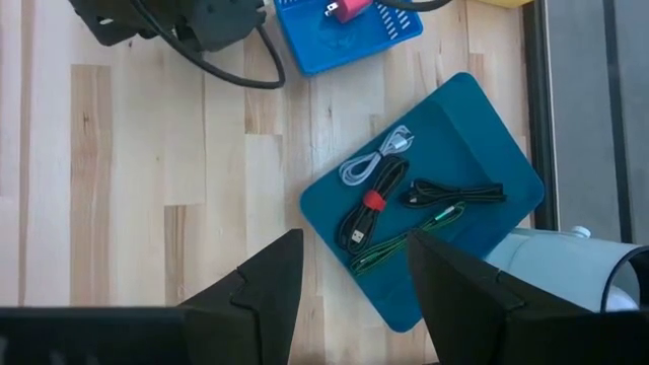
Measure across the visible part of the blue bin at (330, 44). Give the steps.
Real size ≈ 14.1 cm
Edge pixels: (286, 38), (410, 38)
Size in the image = 410 - 286 = 124 px
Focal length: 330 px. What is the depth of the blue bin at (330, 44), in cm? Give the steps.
Distance = focal length · real size / size in the image = 330 · 14.1 / 124 = 37.5 cm
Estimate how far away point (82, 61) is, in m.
0.35
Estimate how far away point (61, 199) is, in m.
0.34
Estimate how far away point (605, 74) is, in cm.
165.4
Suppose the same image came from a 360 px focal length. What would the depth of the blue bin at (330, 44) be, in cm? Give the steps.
Distance = focal length · real size / size in the image = 360 · 14.1 / 124 = 40.9 cm
